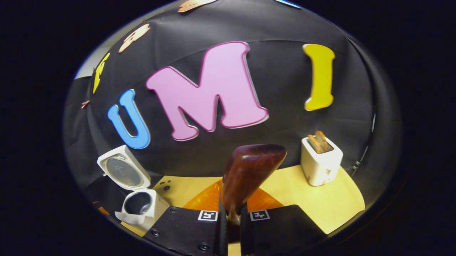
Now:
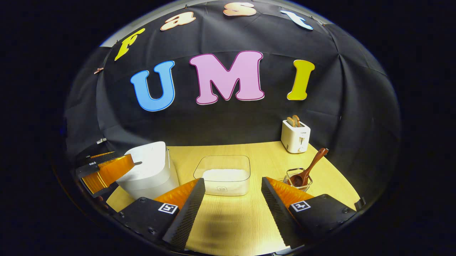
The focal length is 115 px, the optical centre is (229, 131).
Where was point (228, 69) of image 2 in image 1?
[197, 84]
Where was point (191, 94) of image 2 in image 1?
[166, 127]
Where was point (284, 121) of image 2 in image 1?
[304, 139]
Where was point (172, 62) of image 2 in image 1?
[132, 91]
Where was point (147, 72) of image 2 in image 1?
[116, 106]
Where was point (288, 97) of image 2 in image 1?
[307, 107]
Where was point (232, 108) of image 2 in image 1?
[225, 139]
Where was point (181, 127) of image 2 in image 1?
[172, 163]
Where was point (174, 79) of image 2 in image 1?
[140, 112]
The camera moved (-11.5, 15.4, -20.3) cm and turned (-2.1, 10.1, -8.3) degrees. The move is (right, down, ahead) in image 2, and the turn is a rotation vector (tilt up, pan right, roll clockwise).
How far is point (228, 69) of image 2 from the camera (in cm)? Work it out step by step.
In image 1: (197, 84)
Lens distortion: too large to triangulate
Depth by eye ≈ 48.4 cm
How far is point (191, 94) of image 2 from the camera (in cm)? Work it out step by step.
In image 1: (166, 127)
Lens distortion: too large to triangulate
Depth by eye ≈ 55.9 cm
